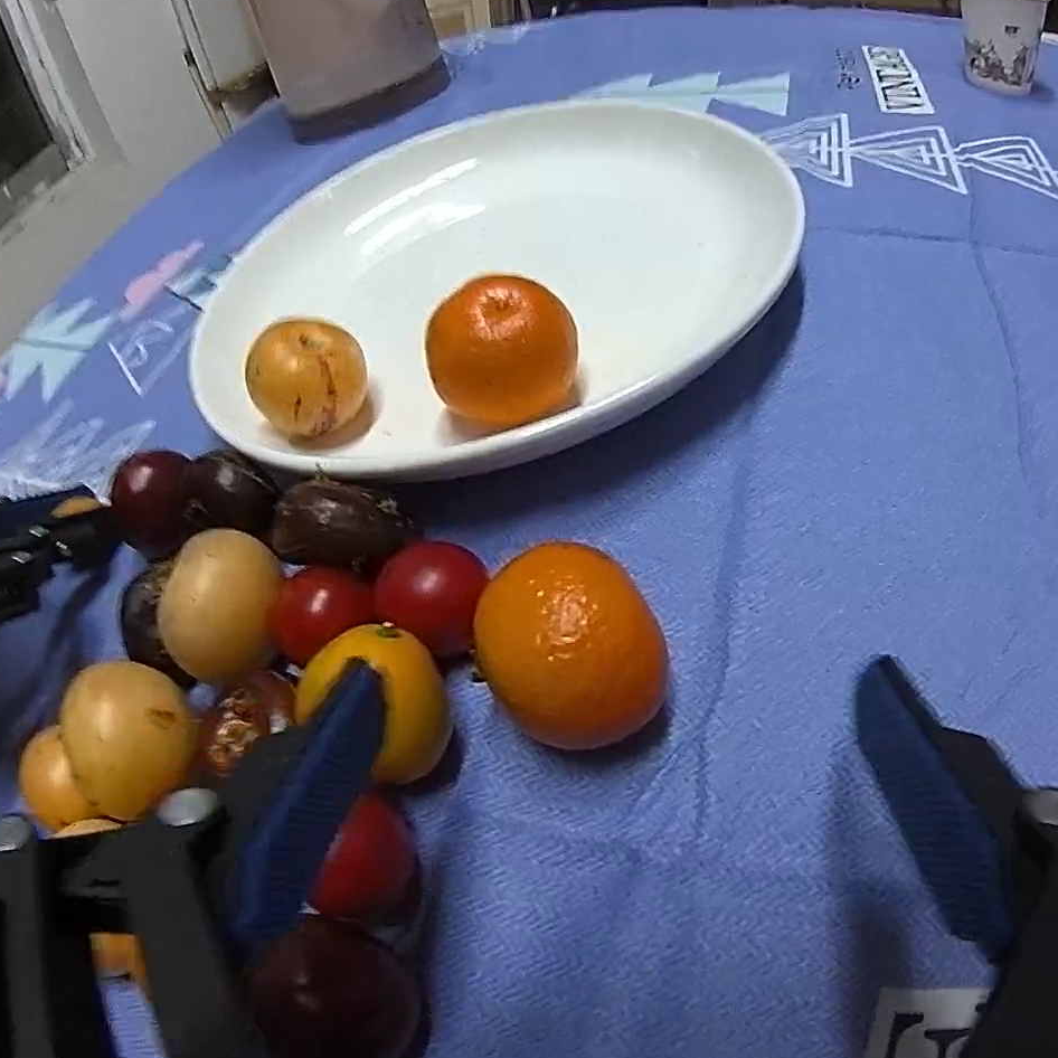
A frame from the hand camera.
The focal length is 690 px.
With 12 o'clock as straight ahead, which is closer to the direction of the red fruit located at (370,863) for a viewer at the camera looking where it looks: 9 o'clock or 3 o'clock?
9 o'clock
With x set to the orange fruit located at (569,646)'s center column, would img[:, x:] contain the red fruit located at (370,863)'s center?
No
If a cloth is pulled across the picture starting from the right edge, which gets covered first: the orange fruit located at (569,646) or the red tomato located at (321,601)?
The orange fruit
